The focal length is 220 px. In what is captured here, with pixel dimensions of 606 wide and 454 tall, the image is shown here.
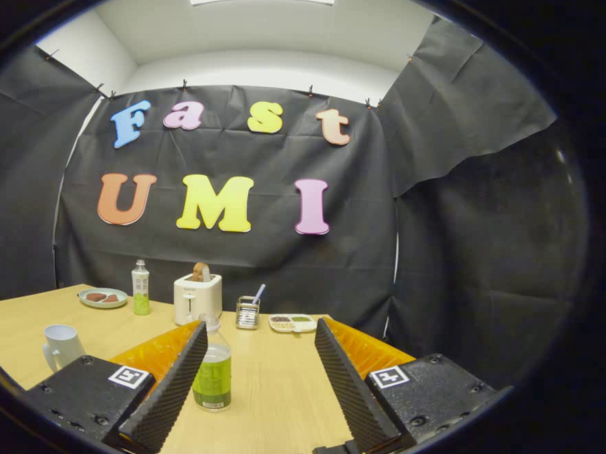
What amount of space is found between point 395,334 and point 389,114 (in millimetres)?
1313

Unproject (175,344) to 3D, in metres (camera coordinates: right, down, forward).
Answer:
(-0.067, 0.074, 0.089)

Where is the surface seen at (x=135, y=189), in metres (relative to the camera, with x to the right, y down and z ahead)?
(-0.778, -0.218, 0.809)

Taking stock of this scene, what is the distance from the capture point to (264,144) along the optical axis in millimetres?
998

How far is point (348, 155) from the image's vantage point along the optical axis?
3.435 feet

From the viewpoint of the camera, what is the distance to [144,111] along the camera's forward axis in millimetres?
860

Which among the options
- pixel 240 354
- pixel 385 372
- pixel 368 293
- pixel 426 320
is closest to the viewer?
pixel 385 372

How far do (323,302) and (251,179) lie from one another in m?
0.708

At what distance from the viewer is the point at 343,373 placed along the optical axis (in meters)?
0.080

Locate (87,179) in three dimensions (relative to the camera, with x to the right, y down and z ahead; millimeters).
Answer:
(-1111, -314, 710)

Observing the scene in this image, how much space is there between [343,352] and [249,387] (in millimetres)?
364

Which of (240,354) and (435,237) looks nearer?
(240,354)

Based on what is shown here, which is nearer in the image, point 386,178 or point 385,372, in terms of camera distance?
point 385,372

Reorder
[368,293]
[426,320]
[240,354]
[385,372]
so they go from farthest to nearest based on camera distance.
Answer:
[368,293], [426,320], [240,354], [385,372]

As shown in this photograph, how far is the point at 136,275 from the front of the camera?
0.562 m

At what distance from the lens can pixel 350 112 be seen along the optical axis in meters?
1.136

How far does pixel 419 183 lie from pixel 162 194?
1154 mm

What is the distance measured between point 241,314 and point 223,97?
1.262 metres

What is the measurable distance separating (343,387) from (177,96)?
149.7cm

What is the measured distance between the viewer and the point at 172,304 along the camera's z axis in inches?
30.74

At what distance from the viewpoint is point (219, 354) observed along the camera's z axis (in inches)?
8.62

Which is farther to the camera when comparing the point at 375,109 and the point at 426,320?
the point at 375,109

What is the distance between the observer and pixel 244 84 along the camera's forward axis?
105.2 cm
